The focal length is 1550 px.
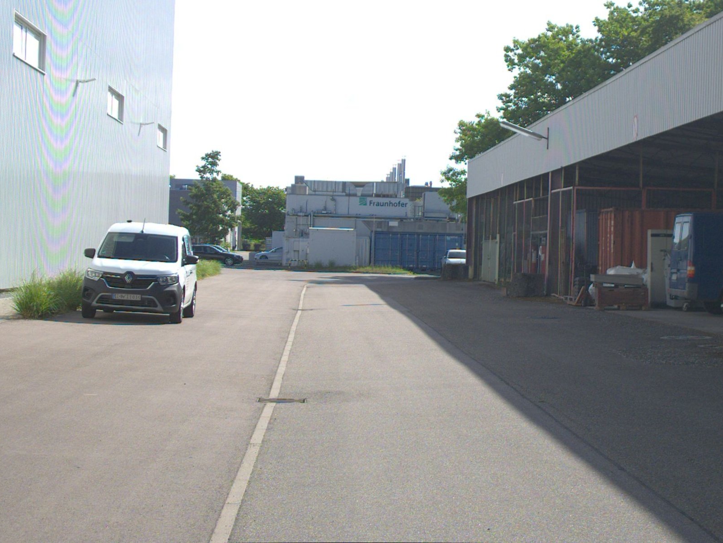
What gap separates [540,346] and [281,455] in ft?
40.7

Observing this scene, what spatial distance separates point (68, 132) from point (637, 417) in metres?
30.3

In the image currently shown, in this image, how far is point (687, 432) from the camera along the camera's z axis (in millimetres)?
12709

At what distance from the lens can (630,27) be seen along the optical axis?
262 ft

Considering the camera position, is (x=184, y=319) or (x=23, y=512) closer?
(x=23, y=512)

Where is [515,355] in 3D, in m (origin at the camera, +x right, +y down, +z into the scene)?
(2.16, 1.17, 21.72)

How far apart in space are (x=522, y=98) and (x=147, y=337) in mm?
57039

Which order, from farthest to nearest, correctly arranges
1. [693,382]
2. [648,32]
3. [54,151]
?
[648,32] > [54,151] > [693,382]

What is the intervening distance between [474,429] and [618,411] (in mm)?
1945

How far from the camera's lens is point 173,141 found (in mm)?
70434

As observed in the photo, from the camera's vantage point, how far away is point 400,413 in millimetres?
14294

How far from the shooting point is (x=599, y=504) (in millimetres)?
9177

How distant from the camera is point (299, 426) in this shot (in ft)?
44.2

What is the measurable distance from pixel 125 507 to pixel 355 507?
137cm

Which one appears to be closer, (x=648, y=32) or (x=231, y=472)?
(x=231, y=472)

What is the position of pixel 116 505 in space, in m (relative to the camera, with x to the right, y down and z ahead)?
(-1.42, 1.35, 8.98)

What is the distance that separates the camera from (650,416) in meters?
14.0

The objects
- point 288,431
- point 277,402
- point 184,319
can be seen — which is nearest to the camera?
point 288,431

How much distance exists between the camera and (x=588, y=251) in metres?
43.9

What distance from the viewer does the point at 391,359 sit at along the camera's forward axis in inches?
821

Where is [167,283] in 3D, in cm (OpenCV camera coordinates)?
(-344, 20, 2745)

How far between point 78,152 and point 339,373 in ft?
86.0

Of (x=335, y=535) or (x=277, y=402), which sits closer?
(x=335, y=535)
